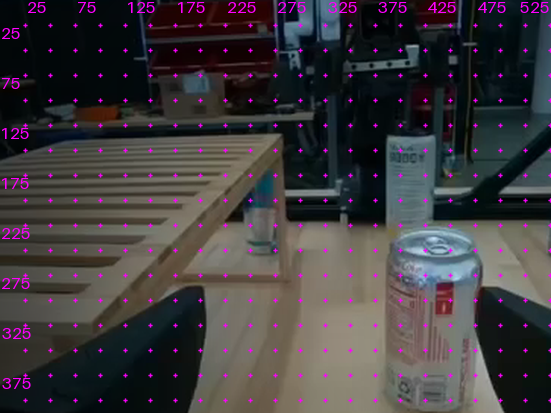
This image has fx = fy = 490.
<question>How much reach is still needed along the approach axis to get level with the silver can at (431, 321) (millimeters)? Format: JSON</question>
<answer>{"value_mm": 187}</answer>
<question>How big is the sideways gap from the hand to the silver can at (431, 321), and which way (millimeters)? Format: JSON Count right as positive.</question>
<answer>{"right_mm": 71}</answer>
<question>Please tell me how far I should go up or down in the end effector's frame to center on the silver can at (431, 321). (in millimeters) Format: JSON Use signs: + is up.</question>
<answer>{"up_mm": -112}</answer>
